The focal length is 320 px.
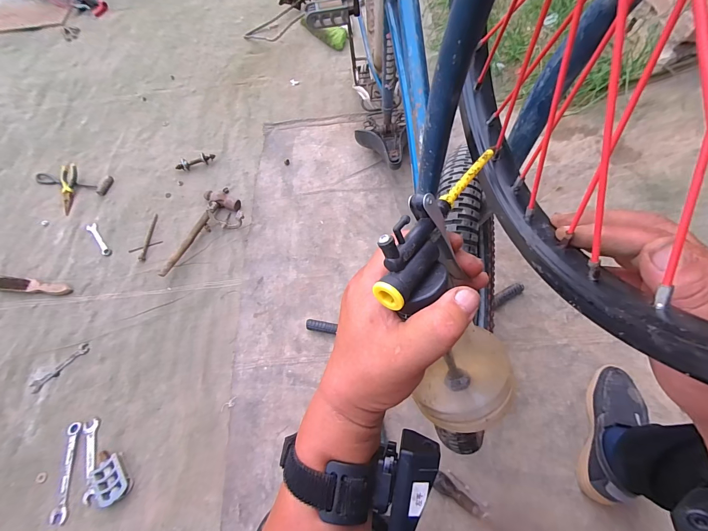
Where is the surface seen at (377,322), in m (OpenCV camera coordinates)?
(0.015, 0.036, 0.202)

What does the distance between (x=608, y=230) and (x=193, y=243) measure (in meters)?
0.993

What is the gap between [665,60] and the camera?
1.040 m

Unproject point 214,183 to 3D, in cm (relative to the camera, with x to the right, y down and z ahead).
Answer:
(-46.0, -27.1, 106.1)

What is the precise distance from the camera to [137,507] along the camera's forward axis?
704 millimetres

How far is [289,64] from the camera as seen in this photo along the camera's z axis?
127.5 centimetres

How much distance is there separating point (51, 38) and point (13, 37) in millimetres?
157

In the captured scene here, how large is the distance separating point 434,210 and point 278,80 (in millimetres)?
1277

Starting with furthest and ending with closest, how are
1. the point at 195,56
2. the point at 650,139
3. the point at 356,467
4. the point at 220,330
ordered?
1. the point at 195,56
2. the point at 650,139
3. the point at 220,330
4. the point at 356,467

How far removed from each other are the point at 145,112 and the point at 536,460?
1606 mm

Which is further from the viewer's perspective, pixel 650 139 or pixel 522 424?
pixel 650 139

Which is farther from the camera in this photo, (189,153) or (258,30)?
(258,30)

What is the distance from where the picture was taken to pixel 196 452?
741mm

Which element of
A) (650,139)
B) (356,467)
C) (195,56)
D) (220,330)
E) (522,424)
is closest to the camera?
(356,467)

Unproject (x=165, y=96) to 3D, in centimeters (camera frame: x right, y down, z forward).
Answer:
(-70.5, -63.3, 120.5)

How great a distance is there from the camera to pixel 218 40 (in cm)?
136.8

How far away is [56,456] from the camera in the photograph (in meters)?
0.774

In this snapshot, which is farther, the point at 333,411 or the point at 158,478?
the point at 158,478

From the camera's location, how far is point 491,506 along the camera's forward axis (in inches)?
25.84

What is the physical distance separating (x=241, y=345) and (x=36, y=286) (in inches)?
25.11

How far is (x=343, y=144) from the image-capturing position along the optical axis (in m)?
1.112

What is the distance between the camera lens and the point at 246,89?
4.027 ft

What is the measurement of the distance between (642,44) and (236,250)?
1462 mm
